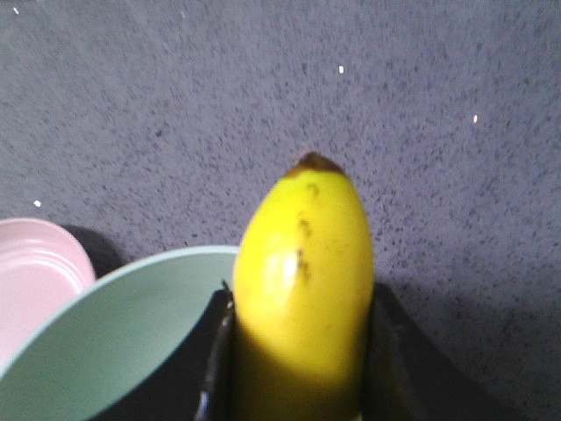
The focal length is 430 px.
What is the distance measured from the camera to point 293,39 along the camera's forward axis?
1.286ft

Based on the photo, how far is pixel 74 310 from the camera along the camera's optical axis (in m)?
0.194

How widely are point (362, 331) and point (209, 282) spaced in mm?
117

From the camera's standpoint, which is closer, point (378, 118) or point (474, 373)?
point (474, 373)

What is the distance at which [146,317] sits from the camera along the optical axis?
212mm

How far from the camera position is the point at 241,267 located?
0.336ft

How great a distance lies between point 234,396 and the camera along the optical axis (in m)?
0.069

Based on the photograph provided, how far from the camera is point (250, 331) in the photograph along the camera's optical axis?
92mm

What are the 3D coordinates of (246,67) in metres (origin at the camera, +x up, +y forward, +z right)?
(0.121, 0.389, -0.034)

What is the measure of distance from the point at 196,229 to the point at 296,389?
231mm

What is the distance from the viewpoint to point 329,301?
0.092 m

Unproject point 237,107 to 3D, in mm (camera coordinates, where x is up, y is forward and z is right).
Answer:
(80, 365, -39)

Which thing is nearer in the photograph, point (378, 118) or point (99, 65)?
point (378, 118)

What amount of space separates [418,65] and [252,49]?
15.2 cm

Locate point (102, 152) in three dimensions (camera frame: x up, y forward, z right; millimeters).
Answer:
(43, 381, -160)

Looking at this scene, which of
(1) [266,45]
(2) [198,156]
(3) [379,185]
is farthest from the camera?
(1) [266,45]

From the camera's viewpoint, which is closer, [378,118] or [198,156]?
[378,118]

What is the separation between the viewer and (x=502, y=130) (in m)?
0.288

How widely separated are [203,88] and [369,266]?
0.324m

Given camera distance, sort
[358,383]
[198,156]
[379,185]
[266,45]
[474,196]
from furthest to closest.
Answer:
1. [266,45]
2. [198,156]
3. [379,185]
4. [474,196]
5. [358,383]

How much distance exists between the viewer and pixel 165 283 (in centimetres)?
20.0

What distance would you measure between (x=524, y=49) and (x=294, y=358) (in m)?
0.321
